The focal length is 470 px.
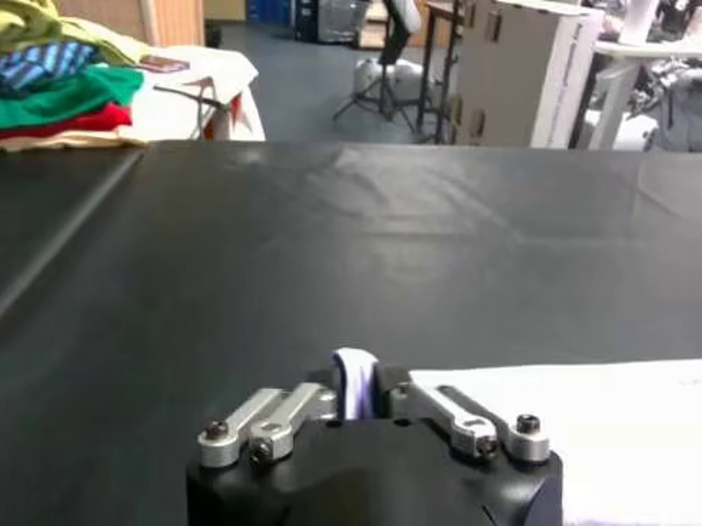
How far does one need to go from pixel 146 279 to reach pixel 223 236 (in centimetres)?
7.2

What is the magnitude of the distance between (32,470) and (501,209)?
383 mm

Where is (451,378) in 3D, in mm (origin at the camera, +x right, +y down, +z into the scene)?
(56, 64, 263)

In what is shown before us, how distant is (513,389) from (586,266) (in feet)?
0.493

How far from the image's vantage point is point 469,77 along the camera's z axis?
168.4cm

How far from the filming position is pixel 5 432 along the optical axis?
0.210m

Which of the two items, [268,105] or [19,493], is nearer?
[19,493]

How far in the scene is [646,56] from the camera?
123.3cm

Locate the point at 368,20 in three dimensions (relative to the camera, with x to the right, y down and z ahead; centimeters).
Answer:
(19.1, -275.6, 534.8)

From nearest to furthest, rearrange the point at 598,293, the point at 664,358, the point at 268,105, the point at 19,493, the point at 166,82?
1. the point at 19,493
2. the point at 664,358
3. the point at 598,293
4. the point at 166,82
5. the point at 268,105

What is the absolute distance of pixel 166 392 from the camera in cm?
23.6

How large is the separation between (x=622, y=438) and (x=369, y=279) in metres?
0.172

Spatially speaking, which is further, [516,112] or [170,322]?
[516,112]

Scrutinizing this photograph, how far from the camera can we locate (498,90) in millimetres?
1472

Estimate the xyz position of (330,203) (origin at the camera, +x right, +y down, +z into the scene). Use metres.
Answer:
(-0.018, -0.053, 0.420)

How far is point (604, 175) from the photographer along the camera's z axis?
505 mm

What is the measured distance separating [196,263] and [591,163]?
442 millimetres

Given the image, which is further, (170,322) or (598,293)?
(598,293)

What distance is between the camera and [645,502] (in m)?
0.224

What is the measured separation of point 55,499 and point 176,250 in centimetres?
19.2

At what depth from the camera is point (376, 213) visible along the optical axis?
408mm

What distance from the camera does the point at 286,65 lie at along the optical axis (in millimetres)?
4616

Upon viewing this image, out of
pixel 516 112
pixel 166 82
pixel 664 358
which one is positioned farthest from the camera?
pixel 516 112
